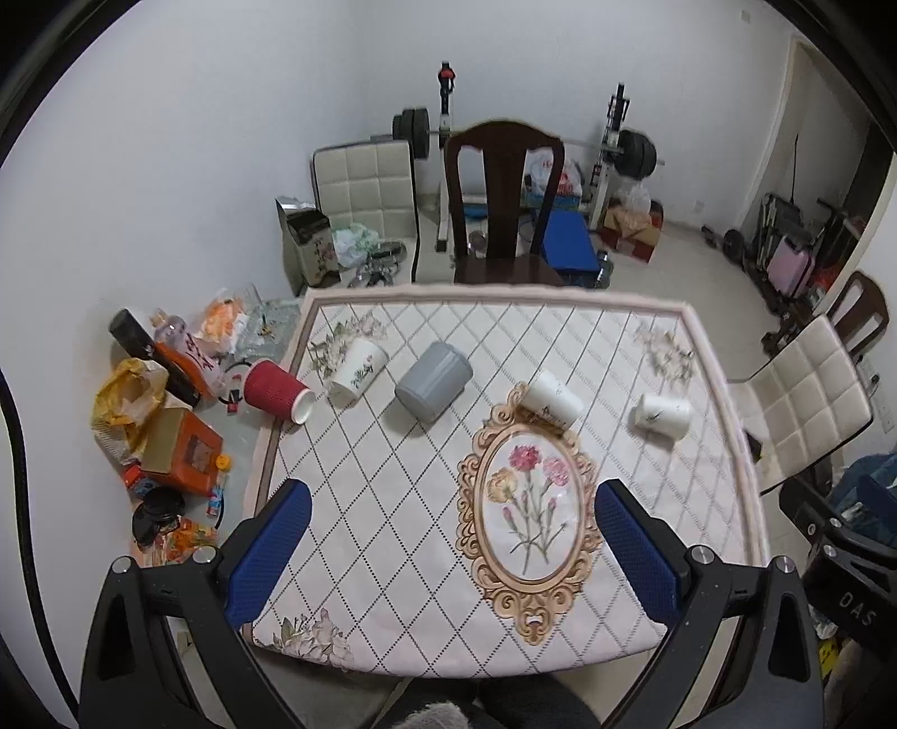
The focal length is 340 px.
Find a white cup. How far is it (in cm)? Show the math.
Location: (363, 363)
Edge pixels: (345, 395), (373, 343)
Span in the image = sqrt((373 - 345)^2 + (395 - 343)^2) = 59 px
Physical span ≈ 9.6 cm
Distance from the camera = focal length * physical span / span in the image = 340 * 9.6 / 59 = 55.3 cm
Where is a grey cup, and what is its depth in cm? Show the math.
Location: (437, 378)
Edge pixels: (414, 364), (453, 398)
Span in the image = sqrt((453 - 414)^2 + (398 - 364)^2) = 52 px
Physical span ≈ 7.9 cm
Distance from the camera = focal length * physical span / span in the image = 340 * 7.9 / 52 = 51.7 cm
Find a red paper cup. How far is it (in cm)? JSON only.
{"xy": [272, 391], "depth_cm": 50.1}
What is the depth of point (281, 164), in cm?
88.4
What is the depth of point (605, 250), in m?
1.959
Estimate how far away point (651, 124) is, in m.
1.537
